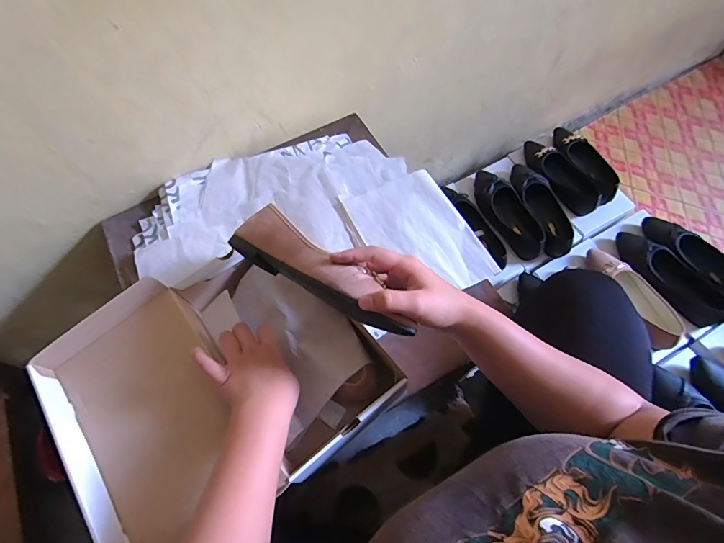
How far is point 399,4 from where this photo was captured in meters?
0.646

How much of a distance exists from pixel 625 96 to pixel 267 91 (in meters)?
1.187

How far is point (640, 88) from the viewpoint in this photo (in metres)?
1.253

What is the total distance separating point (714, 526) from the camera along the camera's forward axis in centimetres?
20.7

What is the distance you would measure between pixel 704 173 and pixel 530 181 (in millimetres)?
646

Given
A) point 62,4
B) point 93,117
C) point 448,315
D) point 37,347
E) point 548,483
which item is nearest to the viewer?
point 548,483

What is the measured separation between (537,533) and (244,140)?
0.669 metres

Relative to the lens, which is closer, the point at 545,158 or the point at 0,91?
the point at 0,91

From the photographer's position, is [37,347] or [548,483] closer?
[548,483]

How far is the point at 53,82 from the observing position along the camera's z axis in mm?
499

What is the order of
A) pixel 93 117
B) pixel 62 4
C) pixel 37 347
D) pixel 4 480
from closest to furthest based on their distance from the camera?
pixel 62 4 → pixel 93 117 → pixel 4 480 → pixel 37 347

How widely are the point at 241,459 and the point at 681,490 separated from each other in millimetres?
318

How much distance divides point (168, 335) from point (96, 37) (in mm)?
364

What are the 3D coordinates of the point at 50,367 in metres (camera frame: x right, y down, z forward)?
(-0.368, 0.113, 0.481)

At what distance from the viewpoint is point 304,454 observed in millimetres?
507

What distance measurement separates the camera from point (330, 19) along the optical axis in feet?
1.988

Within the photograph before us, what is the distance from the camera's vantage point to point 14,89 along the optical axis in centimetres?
48.7

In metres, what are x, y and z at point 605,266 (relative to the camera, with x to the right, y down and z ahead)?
(0.531, -0.012, 0.889)

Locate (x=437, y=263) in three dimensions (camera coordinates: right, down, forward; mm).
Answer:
(113, -12, 608)

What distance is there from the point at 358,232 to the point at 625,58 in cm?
103.5

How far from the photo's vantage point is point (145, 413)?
0.468 metres

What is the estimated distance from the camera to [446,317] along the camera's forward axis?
38.8cm

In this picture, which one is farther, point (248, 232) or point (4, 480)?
point (4, 480)
